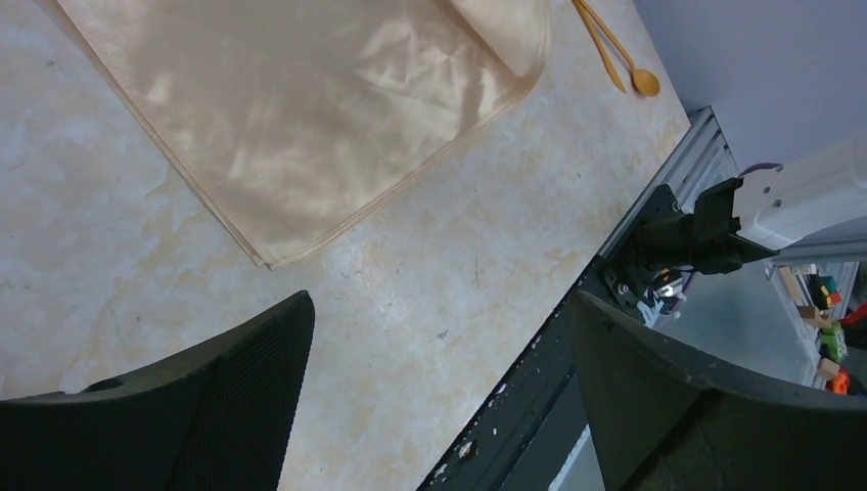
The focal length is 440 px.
How far are the pincers' tips from the cloth at (302, 99)? Answer in a sentence.
I estimate 0.266 m.

